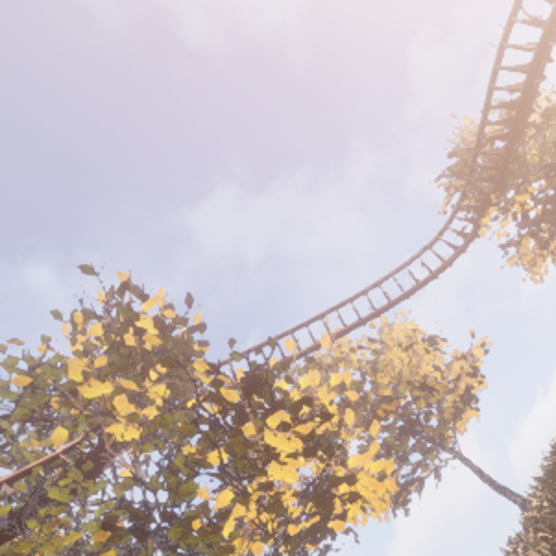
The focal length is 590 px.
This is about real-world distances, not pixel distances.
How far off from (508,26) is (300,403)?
1545 cm

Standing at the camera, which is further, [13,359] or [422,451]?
[422,451]

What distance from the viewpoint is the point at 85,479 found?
18165 millimetres

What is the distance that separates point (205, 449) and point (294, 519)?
187 inches

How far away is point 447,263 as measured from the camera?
29791mm

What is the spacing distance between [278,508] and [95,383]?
753 centimetres

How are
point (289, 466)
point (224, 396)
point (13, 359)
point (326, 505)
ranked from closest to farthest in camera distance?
point (224, 396) → point (289, 466) → point (326, 505) → point (13, 359)

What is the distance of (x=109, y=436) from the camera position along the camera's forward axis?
71.9ft

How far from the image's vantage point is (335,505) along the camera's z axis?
791 inches

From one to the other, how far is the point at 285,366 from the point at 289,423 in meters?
2.05

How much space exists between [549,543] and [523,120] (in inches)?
668

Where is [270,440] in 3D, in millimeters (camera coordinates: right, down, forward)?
(-134, 4580, 16752)

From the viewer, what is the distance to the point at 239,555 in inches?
657

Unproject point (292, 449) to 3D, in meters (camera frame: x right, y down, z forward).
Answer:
(0.49, 4.84, 16.69)

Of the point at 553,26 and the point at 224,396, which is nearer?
the point at 224,396

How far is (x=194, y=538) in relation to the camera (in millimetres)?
15311

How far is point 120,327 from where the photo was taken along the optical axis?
22882 mm

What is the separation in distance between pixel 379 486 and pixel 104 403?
10.2 meters

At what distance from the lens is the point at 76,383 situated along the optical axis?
19.9 metres

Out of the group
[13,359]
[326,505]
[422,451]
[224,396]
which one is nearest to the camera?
[224,396]

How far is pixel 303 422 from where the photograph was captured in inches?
644

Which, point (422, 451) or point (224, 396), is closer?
point (224, 396)

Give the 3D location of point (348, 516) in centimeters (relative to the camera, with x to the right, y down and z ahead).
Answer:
(268, 882, 2174)
